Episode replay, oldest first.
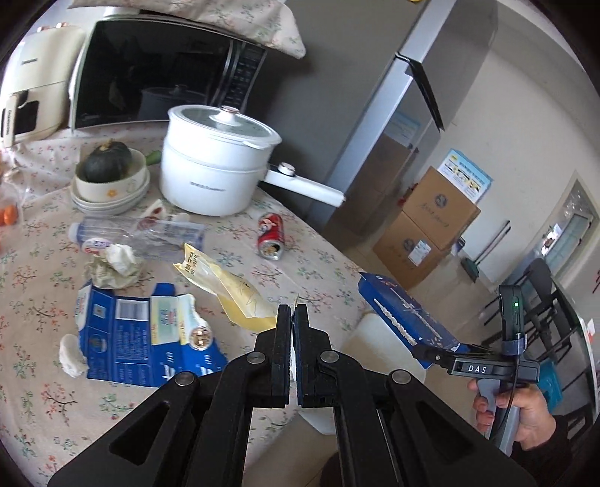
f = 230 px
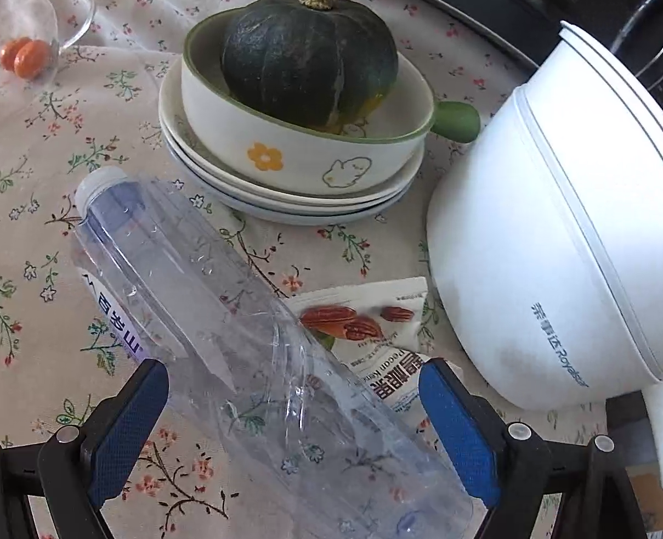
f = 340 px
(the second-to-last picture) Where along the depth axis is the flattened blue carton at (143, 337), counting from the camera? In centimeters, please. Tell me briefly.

The depth is 22cm.

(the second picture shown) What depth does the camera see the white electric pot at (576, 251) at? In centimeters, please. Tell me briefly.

Looks like 12cm.

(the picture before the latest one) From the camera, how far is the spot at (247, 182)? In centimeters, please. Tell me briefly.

Roughly 42cm from the viewpoint.

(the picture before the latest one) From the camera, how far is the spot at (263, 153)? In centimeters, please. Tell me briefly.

Close to 39cm.

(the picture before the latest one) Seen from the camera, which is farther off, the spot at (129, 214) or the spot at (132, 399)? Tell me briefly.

Probably the spot at (129, 214).

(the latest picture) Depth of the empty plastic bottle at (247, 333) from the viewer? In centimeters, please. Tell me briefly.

Its depth is about 13cm.

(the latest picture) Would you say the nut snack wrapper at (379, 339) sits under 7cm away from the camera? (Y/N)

N

